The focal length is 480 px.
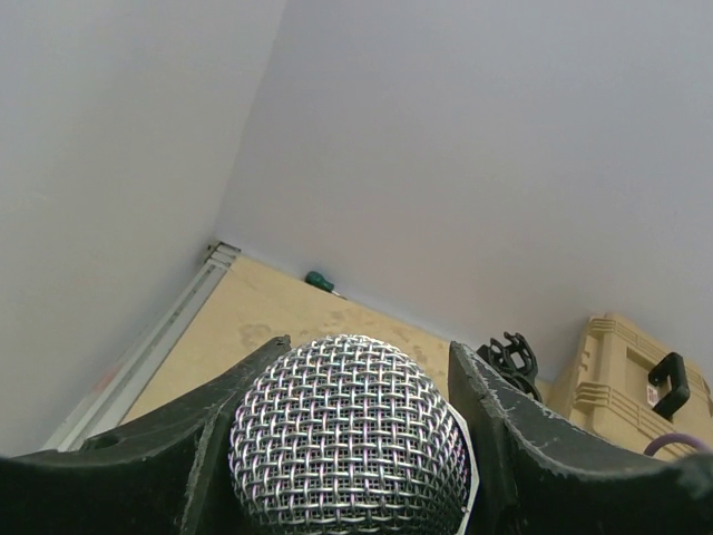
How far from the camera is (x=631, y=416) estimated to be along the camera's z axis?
63.5 centimetres

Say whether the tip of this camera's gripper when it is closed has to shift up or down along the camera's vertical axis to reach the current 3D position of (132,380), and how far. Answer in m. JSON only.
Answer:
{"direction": "down", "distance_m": 0.124}

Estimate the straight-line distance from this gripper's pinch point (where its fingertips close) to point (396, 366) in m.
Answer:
0.056

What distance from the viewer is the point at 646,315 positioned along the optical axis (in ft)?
3.084

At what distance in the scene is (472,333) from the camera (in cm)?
102.0

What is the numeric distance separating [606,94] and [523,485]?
870mm

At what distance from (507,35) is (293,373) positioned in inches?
30.78

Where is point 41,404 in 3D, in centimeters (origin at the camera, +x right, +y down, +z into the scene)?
(-33.7, 14.7, 54.0)

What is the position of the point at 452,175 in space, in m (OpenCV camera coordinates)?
(0.175, -0.166, 0.853)

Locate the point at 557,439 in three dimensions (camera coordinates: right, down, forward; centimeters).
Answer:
(3.2, 2.7, 7.3)

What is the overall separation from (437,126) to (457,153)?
59 millimetres

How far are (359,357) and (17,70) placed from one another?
328mm

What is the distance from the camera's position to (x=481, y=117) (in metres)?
0.795

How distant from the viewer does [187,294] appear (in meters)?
0.842

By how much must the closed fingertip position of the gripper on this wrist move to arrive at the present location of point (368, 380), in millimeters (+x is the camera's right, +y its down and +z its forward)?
(-3, -5, -60)

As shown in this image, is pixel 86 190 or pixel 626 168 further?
pixel 626 168

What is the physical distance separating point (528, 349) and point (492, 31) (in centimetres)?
48.8

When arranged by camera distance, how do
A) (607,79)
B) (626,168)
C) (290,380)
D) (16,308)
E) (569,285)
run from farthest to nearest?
(569,285) → (626,168) → (607,79) → (16,308) → (290,380)

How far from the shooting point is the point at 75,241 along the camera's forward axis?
1.537 feet

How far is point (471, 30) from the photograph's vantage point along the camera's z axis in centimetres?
73.3

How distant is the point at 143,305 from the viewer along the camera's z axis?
727 millimetres

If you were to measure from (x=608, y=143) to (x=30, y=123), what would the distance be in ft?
2.613

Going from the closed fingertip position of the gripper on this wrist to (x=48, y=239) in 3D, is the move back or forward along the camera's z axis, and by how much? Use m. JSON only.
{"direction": "forward", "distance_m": 0.274}

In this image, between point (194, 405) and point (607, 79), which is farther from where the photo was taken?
point (607, 79)

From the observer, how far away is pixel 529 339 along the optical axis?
3.309 feet

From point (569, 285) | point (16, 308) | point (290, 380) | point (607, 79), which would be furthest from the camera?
point (569, 285)

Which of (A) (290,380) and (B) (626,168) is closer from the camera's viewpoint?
(A) (290,380)
